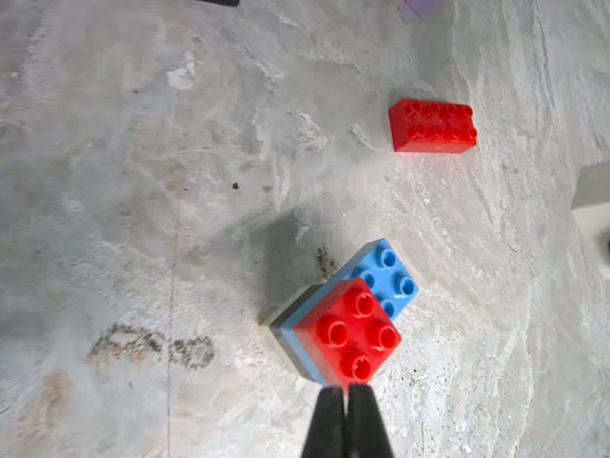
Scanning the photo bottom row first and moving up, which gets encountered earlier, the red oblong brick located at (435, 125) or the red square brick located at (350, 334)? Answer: The red square brick.
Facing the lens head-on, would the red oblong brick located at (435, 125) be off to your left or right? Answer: Left.
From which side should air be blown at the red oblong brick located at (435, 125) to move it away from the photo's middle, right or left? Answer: Left.
